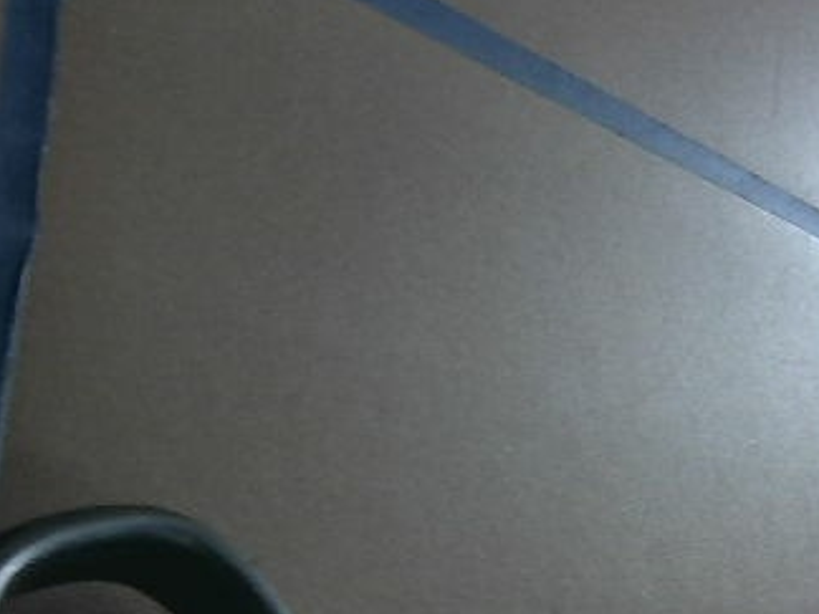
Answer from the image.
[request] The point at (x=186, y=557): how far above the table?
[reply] Its height is 0.6 inches.
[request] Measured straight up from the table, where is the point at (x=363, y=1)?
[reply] It's 0.0 inches up.
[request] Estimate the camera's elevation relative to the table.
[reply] The camera is at 7.0 inches.
